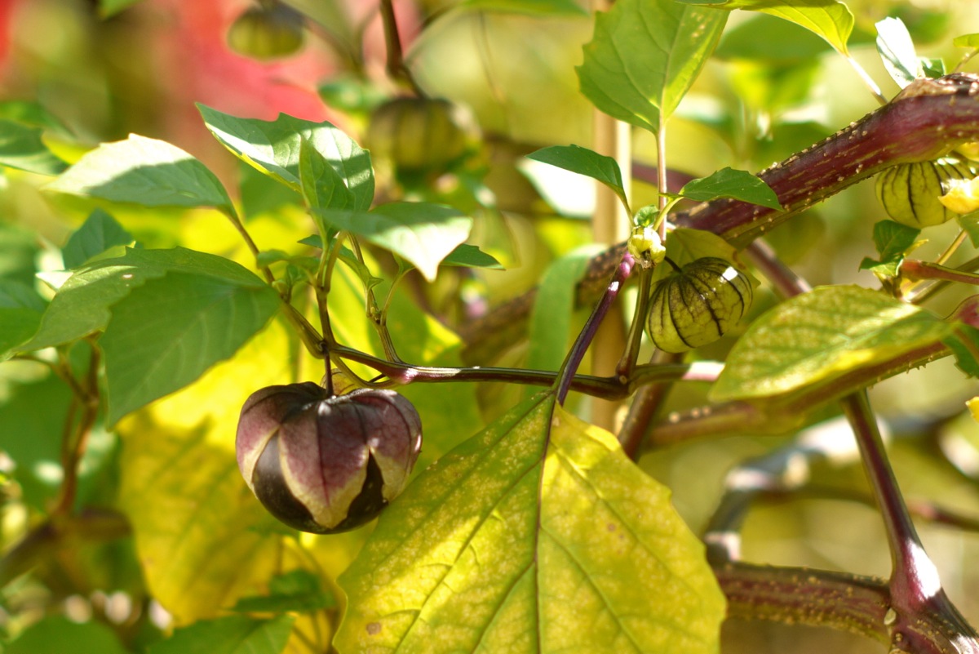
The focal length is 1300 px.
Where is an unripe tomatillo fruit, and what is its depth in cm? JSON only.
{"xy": [327, 452], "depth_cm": 26.5}
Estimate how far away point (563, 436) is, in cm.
27.9
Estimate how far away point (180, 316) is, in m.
0.240
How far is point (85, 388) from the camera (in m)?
0.375
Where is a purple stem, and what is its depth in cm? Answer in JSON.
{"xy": [592, 327], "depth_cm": 27.7}
